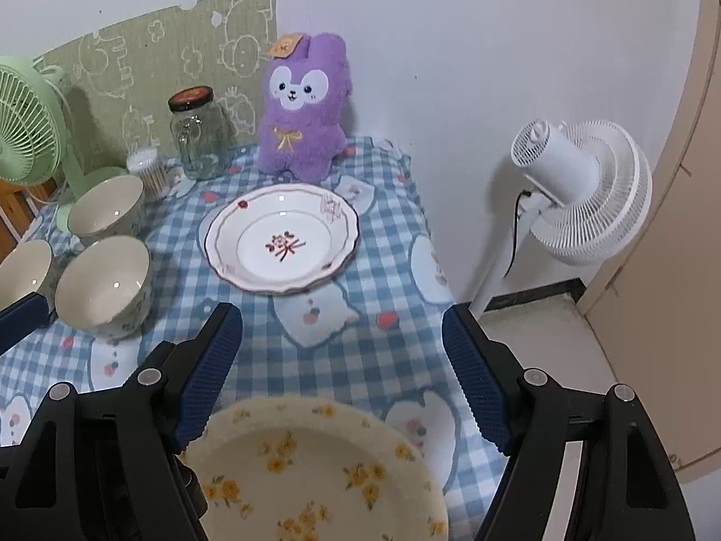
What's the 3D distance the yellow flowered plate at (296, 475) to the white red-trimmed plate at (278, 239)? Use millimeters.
269
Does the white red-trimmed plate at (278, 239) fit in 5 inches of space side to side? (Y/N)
N.
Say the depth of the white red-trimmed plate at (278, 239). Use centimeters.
40.3
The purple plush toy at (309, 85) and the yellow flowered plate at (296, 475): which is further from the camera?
purple plush toy
